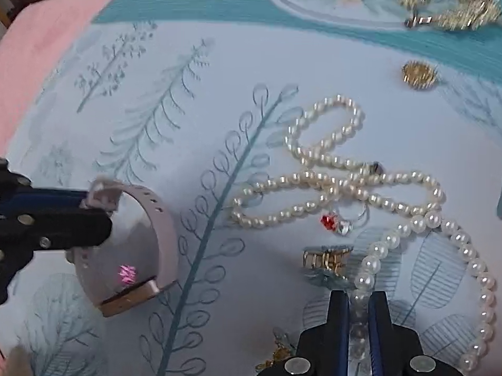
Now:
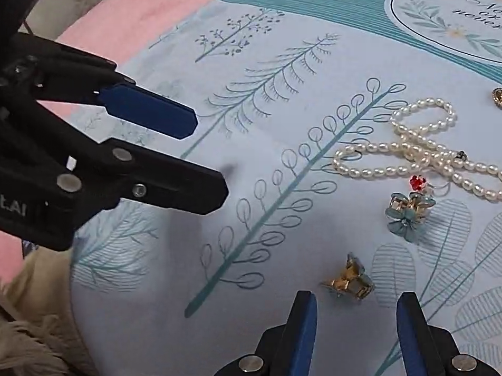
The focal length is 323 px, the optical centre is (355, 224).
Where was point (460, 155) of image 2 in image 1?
[374, 168]
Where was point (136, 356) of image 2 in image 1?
out of view
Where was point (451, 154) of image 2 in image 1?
[363, 171]
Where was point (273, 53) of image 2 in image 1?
[149, 81]
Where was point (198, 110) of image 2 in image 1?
[88, 179]
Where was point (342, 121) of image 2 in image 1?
[234, 156]
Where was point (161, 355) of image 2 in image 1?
out of view
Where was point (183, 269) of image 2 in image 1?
[131, 365]
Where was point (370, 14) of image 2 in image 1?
out of view
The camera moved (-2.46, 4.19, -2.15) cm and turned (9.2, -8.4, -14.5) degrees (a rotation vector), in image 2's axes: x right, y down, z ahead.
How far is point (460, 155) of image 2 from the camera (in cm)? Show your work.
Same point in image 1: (374, 168)
Lens distortion: too large to triangulate
Depth ≈ 17.1 cm
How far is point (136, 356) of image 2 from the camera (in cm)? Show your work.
Same point in image 1: out of view, so can't triangulate
Depth ≈ 13.4 cm
